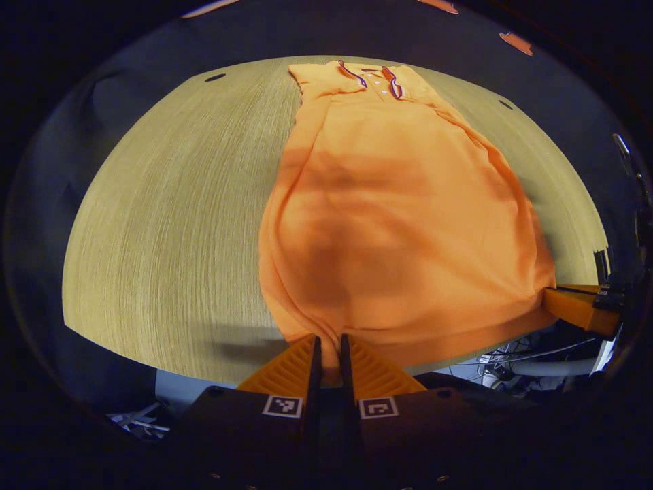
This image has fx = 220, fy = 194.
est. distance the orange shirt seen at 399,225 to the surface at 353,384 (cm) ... 13.2
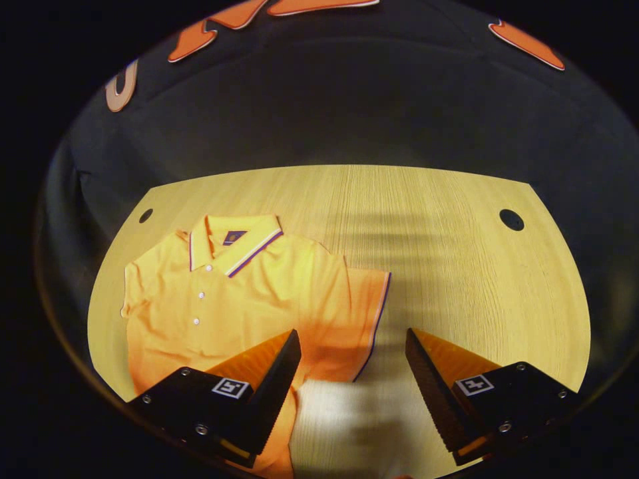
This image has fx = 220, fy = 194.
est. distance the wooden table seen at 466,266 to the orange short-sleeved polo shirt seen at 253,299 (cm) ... 26.9
